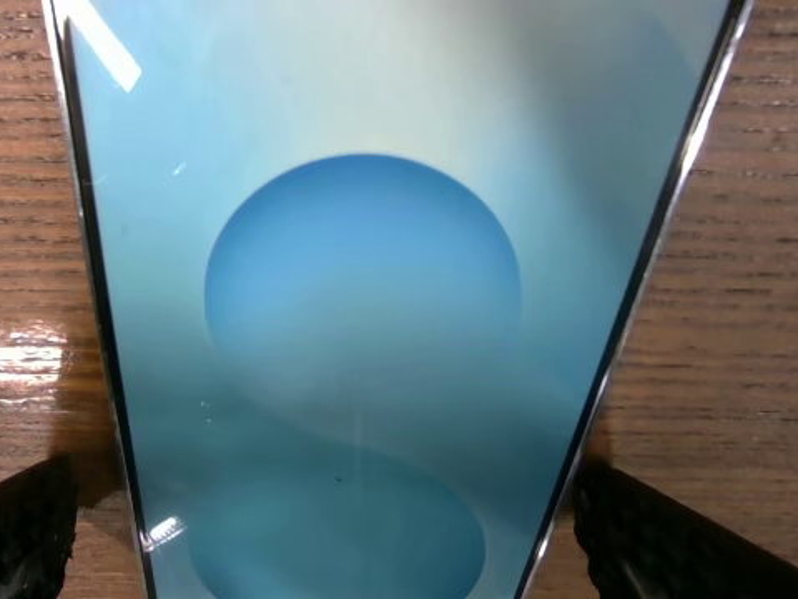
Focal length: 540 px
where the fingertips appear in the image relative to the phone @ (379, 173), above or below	Below
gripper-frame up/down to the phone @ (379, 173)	Up 5.7 cm
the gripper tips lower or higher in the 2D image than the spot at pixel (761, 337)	Lower
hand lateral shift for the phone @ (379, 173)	Right 0.7 cm
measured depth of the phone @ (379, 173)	6.8 cm
